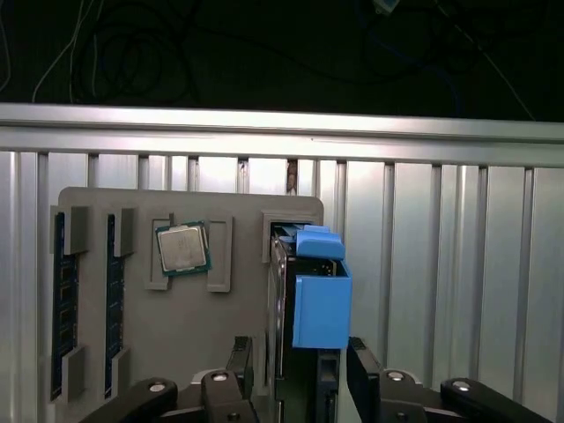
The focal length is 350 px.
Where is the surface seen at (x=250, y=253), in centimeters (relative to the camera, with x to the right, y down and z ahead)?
(-2.5, 2.9, 27.7)

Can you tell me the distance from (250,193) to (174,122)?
0.275 ft

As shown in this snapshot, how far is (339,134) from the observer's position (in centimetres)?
28.5

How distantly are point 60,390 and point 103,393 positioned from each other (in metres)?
0.04

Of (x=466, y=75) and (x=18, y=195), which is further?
(x=466, y=75)

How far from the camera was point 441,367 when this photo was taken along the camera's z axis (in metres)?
0.29

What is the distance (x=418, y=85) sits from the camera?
1090 millimetres

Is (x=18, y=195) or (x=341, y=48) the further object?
(x=341, y=48)

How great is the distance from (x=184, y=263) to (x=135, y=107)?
0.13 metres

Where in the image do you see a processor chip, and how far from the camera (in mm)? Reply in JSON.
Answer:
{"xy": [182, 248], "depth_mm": 262}

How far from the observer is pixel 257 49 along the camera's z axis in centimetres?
107.0

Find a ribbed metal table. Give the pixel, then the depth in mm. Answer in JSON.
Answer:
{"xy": [441, 264], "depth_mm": 290}

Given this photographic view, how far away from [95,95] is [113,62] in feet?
0.39

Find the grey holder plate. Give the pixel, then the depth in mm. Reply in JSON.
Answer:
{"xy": [237, 308], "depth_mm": 278}

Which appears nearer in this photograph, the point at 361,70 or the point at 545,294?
the point at 545,294

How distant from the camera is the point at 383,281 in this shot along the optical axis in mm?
289

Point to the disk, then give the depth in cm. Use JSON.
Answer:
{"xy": [322, 300], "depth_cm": 12.7}

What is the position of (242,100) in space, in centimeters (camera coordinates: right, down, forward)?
(-12.1, -35.5, 107.3)

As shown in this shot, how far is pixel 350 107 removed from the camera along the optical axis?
1085mm

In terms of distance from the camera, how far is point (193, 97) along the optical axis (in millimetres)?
1072

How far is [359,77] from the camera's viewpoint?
108.3cm
